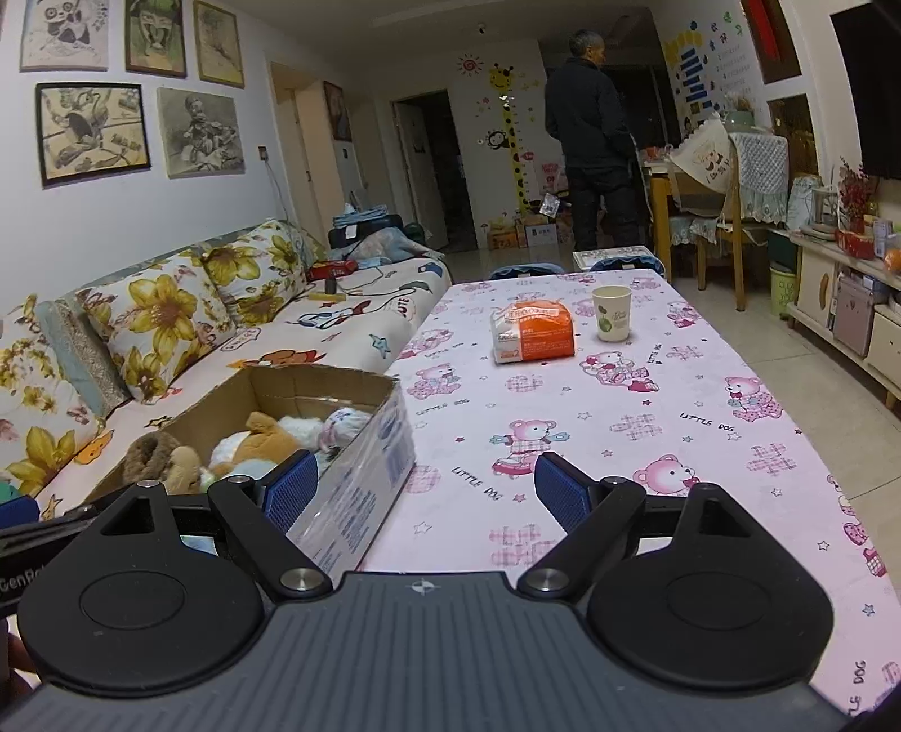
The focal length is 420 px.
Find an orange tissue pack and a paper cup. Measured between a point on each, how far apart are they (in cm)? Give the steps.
Orange tissue pack: pixel (530, 329), depth ≈ 56.8 cm
Paper cup: pixel (611, 300), depth ≈ 56.1 cm
Difference across the image ≈ 13.2 cm
Depth difference = 56.8 − 56.1 = 0.7 cm
Straight-line distance = √(difference across the image² + depth difference²) = √(13.2² + 0.7²) = 13.2 cm
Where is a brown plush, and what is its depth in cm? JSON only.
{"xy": [267, 441], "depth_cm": 29.8}
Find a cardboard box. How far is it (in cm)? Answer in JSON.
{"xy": [358, 489], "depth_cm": 30.1}
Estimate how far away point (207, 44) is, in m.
1.37
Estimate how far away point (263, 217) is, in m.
1.93
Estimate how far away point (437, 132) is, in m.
4.33
